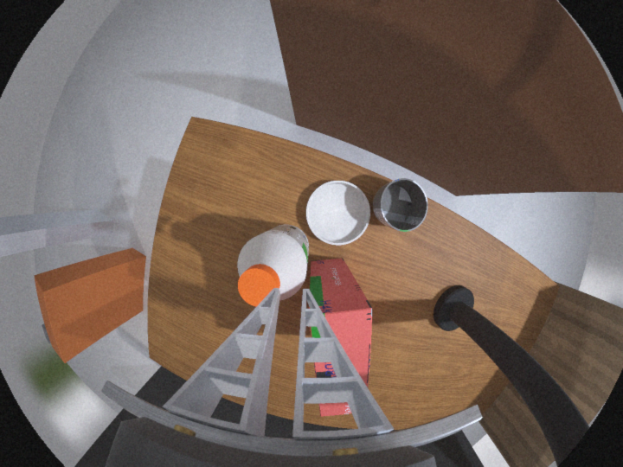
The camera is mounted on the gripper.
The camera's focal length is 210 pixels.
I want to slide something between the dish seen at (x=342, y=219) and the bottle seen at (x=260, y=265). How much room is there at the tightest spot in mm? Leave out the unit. 12
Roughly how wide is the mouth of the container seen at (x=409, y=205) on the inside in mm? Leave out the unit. 67
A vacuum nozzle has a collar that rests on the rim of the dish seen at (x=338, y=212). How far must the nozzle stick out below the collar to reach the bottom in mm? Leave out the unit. 12
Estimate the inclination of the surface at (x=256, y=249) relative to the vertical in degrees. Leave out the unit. 32
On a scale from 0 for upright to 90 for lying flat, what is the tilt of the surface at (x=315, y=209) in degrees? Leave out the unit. 90
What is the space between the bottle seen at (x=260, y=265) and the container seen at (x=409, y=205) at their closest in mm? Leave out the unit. 105
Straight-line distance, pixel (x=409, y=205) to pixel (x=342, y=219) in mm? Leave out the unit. 109
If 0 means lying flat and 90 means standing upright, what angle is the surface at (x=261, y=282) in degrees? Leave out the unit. 0
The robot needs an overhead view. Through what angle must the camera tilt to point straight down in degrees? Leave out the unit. 7
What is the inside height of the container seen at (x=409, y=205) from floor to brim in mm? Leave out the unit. 43
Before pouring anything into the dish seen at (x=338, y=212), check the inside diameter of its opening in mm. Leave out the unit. 86
